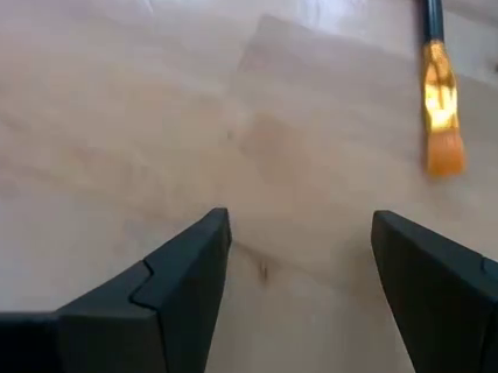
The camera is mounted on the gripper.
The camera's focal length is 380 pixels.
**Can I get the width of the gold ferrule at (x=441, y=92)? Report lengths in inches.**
0.4

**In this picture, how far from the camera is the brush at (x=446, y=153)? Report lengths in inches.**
4.6

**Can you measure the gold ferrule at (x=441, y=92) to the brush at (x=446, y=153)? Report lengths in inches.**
0.8

